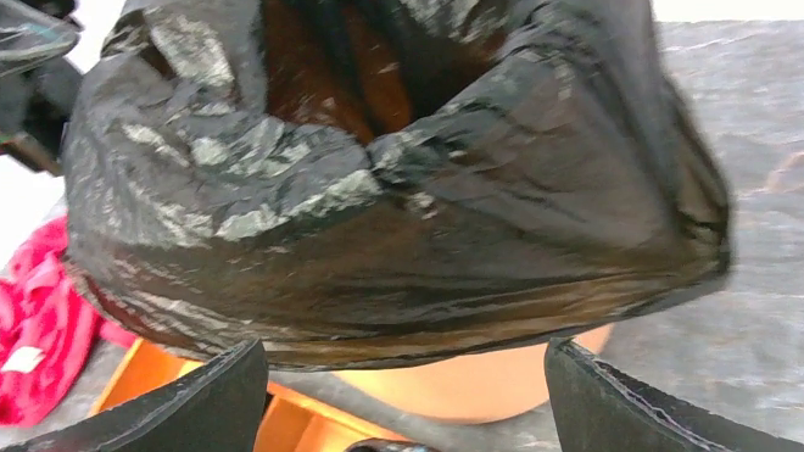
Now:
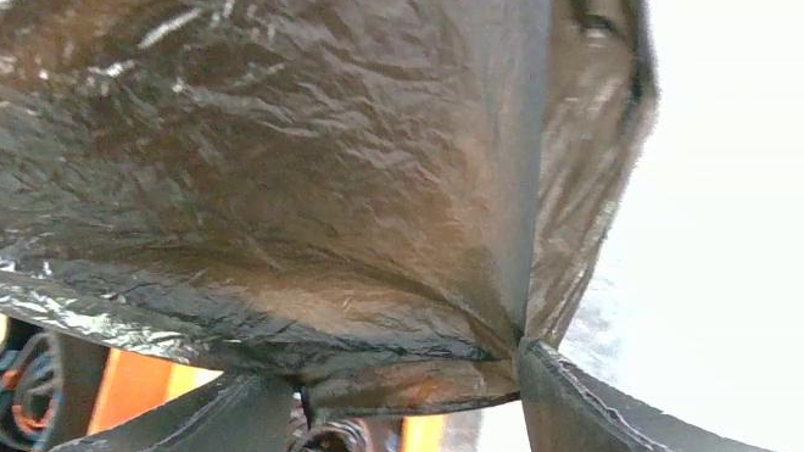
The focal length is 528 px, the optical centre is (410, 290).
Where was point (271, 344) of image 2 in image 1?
moved
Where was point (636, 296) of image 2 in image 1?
out of view
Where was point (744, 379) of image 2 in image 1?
out of view
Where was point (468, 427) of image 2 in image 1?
out of view
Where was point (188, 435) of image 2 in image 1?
on the gripper
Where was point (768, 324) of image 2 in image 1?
out of view
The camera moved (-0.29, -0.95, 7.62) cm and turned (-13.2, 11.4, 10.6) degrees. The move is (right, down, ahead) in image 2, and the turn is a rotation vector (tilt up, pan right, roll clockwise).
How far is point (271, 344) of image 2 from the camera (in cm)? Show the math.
Same point in image 1: it moved, so can't triangulate
Estimated depth ≈ 11.1 cm
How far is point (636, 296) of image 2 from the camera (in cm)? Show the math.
Same point in image 1: out of view, so can't triangulate
Estimated depth ≈ 26.2 cm
